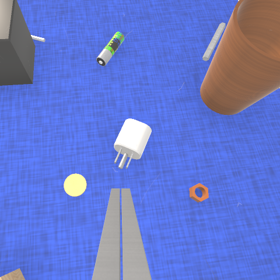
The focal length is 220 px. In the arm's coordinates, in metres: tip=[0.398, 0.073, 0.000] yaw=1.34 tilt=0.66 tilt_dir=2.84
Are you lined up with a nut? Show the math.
Nut: at (203, 190)
Where the gripper would land if it went straight down: (116, 206)
Error right in the image ≈ 0.089 m
Error up in the image ≈ 0.017 m
Image right, in the arm's axes = (cos(yaw), sin(yaw)) = (cos(1.34), sin(1.34)) = (0.229, 0.973)
Image up, in the arm's axes = (-sin(yaw), cos(yaw)) = (-0.973, 0.229)
Move = error right * image right + error up * image up = 0.089 * (0.229, 0.973) + 0.017 * (-0.973, 0.229) = (0.004, 0.090) m
New position = tip + move = (0.398, 0.073) + (0.004, 0.090) = (0.402, 0.163) m
Length of the move = sqrt(0.004^2 + 0.090^2) = 0.090 m
Lined up (within 0.02 m)? 0.090 >= 0.02, so no
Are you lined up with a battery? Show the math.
Battery: at (110, 49)
Where the gripper would land if it went straight down: (116, 206)
Error right in the image ≈ -0.007 m
Error up in the image ≈ 0.191 m
Image right, in the arm's axes = (cos(yaw), sin(yaw)) = (cos(1.34), sin(1.34)) = (0.229, 0.973)
Image up, in the arm's axes = (-sin(yaw), cos(yaw)) = (-0.973, 0.229)
Move = error right * image right + error up * image up = -0.007 * (0.229, 0.973) + 0.191 * (-0.973, 0.229) = (-0.187, 0.037) m
New position = tip + move = (0.398, 0.073) + (-0.187, 0.037) = (0.211, 0.110) m
Length of the move = sqrt((-0.187)^2 + 0.037^2) = 0.191 m
Lined up (within 0.02 m)? 0.191 >= 0.02, so no
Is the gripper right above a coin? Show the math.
Coin: at (75, 185)
Where the gripper would land if it went straight down: (116, 206)
Error right in the image ≈ -0.043 m
Error up in the image ≈ 0.021 m
Image right, in the arm's axes = (cos(yaw), sin(yaw)) = (cos(1.34), sin(1.34)) = (0.229, 0.973)
Image up, in the arm's axes = (-sin(yaw), cos(yaw)) = (-0.973, 0.229)
Move = error right * image right + error up * image up = -0.043 * (0.229, 0.973) + 0.021 * (-0.973, 0.229) = (-0.030, -0.037) m
New position = tip + move = (0.398, 0.073) + (-0.030, -0.037) = (0.368, 0.036) m
Length of the move = sqrt((-0.030)^2 + (-0.037)^2) = 0.048 m
Lined up (within 0.02 m)? 0.048 >= 0.02, so no
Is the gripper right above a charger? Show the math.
Charger: at (132, 140)
Where the gripper would land if it went straight down: (116, 206)
Error right in the image ≈ 0.014 m
Error up in the image ≈ 0.061 m
Image right, in the arm's axes = (cos(yaw), sin(yaw)) = (cos(1.34), sin(1.34)) = (0.229, 0.973)
Image up, in the arm's axes = (-sin(yaw), cos(yaw)) = (-0.973, 0.229)
Move = error right * image right + error up * image up = 0.014 * (0.229, 0.973) + 0.061 * (-0.973, 0.229) = (-0.056, 0.028) m
New position = tip + move = (0.398, 0.073) + (-0.056, 0.028) = (0.342, 0.101) m
Length of the move = sqrt((-0.056)^2 + 0.028^2) = 0.063 m
Lined up (within 0.02 m)? 0.063 >= 0.02, so no
